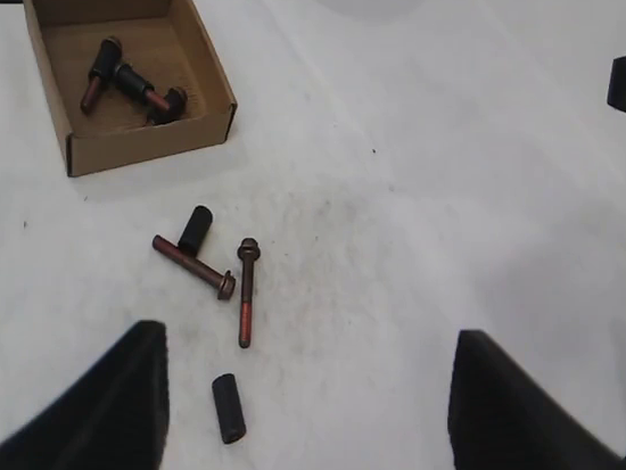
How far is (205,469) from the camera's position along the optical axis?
33.8cm

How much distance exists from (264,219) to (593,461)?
1.217 ft

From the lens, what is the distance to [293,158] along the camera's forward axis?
488 millimetres

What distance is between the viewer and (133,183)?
0.424 meters

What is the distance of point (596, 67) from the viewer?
23.60 inches

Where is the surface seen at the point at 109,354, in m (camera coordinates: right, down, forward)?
(-0.038, 0.023, 0.108)

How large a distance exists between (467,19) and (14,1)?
1.684ft

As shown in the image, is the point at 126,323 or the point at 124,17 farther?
the point at 124,17

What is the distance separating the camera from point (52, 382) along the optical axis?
93mm

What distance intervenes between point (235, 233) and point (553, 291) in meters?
0.284

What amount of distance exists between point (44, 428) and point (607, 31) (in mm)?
644

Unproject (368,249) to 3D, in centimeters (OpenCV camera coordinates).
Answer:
(4.5, 1.2, 46.3)

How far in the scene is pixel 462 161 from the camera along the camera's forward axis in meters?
0.556

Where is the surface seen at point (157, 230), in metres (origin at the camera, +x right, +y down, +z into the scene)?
(-0.114, -0.003, 0.411)

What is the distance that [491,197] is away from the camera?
1.776 feet

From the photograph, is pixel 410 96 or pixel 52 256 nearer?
pixel 52 256

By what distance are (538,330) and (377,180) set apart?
0.183 meters

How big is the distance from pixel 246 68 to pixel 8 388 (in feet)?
1.105

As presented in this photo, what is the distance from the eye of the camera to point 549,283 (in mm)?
504

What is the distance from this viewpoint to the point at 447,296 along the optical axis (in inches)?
18.25
